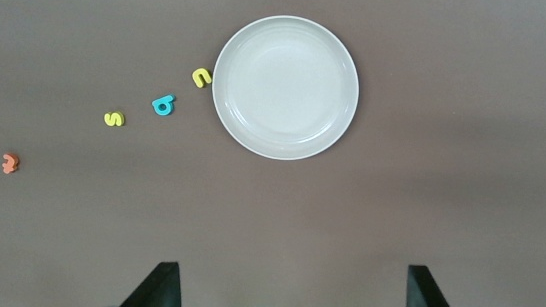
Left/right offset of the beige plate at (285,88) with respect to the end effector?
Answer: Left 3.8 cm.
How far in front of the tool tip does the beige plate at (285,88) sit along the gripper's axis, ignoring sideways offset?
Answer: 39.5 cm.
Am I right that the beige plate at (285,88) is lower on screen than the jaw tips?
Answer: No.
